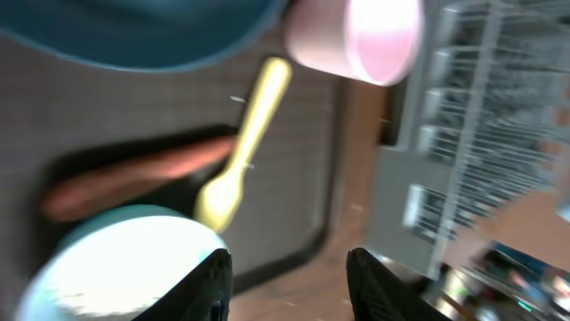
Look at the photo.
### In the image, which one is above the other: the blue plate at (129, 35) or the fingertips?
the blue plate at (129, 35)

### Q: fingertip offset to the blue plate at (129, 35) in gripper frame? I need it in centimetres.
left: 9.4 cm, up: 6.4 cm, forward: 11.6 cm

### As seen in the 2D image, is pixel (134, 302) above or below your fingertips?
below

